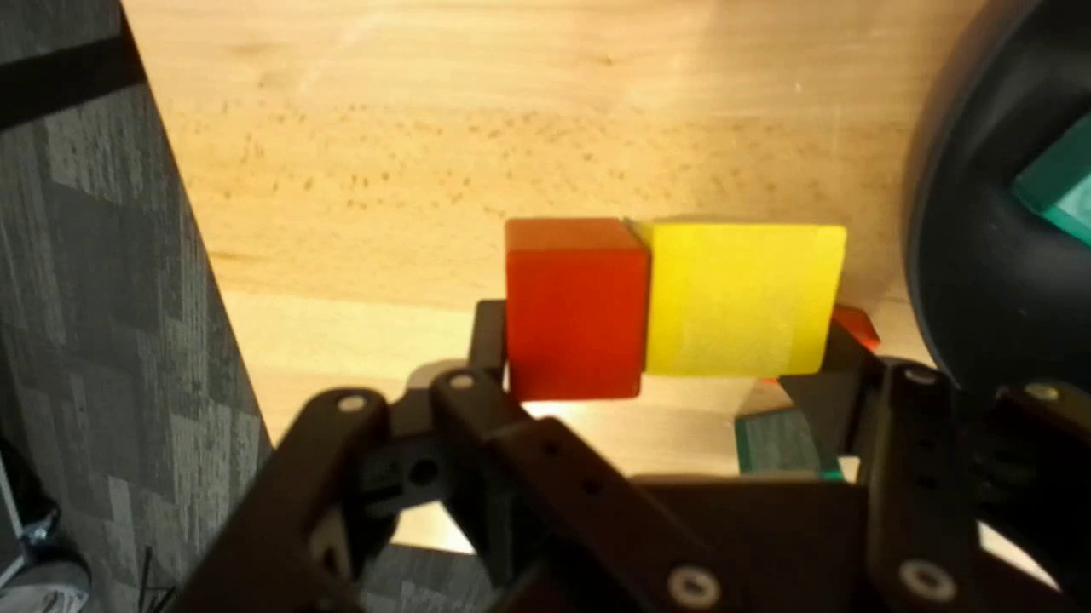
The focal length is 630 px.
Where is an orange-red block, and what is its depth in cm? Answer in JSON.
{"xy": [577, 258], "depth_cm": 13.0}
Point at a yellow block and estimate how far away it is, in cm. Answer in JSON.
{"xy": [744, 275], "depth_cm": 13.2}
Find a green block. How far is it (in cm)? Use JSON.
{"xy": [1051, 188], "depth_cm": 19.0}
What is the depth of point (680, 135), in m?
0.217
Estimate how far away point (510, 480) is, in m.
0.092
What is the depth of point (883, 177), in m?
0.213
